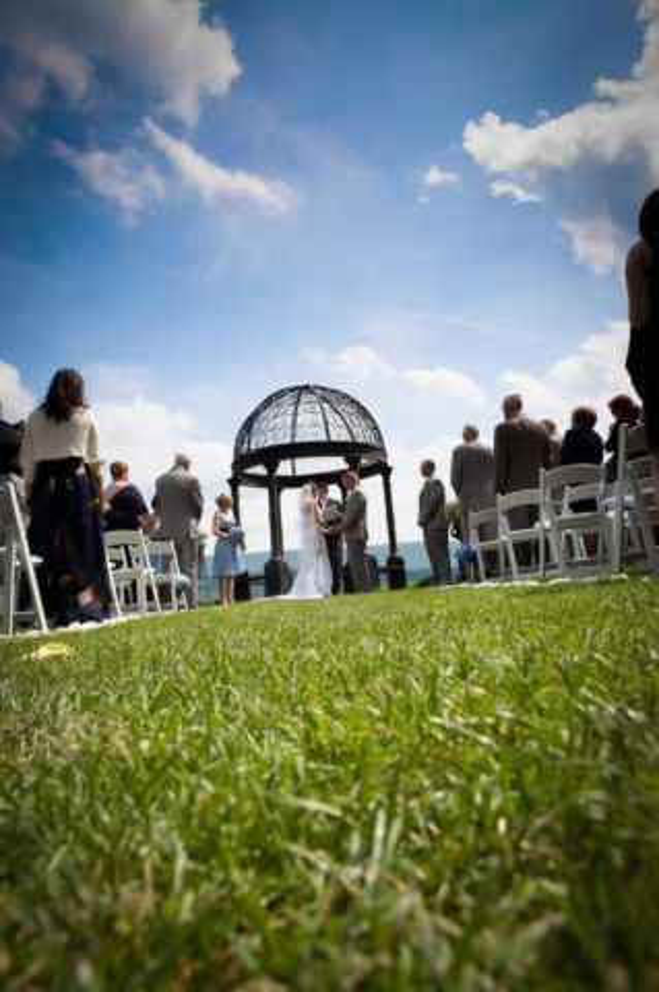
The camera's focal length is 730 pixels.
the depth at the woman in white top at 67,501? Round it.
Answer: 4.7 m
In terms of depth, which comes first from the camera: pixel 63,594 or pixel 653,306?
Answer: Pixel 653,306
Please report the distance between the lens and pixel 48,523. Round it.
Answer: 4.6 m
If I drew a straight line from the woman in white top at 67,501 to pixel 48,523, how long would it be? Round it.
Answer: 0.2 m
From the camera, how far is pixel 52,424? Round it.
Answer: 4.6 m
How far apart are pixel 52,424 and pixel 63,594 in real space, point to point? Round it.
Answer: 1.1 m
